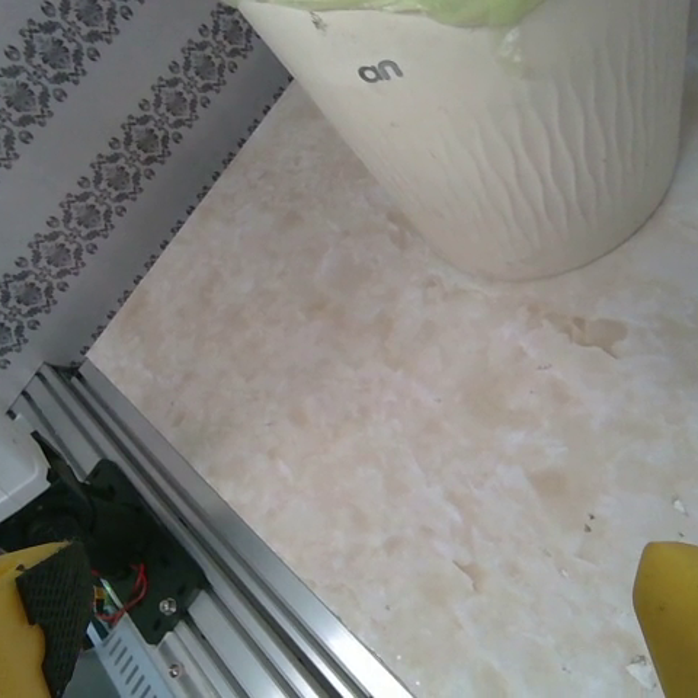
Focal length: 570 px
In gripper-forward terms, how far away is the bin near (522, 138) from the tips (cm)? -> 26.4 centimeters
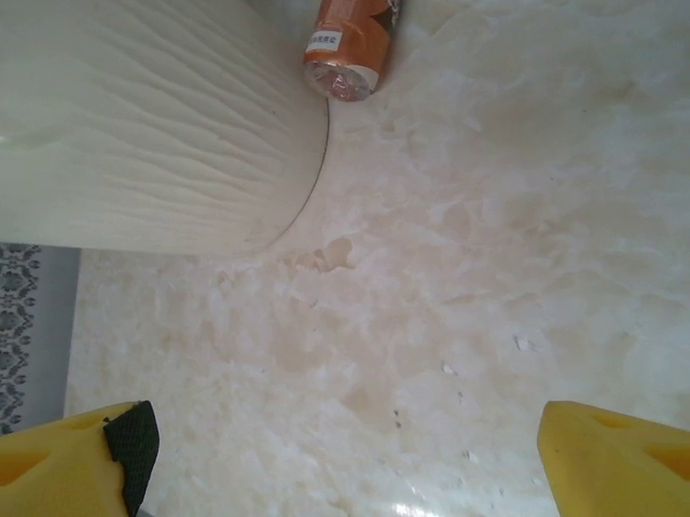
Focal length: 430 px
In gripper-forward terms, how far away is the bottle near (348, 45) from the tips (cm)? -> 25.9 centimeters
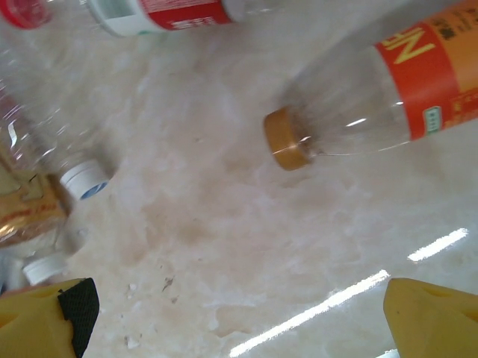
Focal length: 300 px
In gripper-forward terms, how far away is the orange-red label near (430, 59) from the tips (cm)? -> 7.4 centimeters
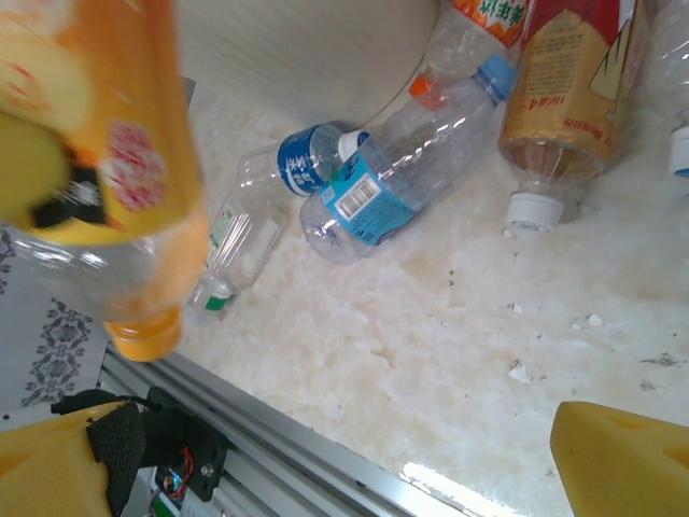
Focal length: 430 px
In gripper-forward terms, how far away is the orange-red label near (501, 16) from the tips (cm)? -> 27.8 centimeters
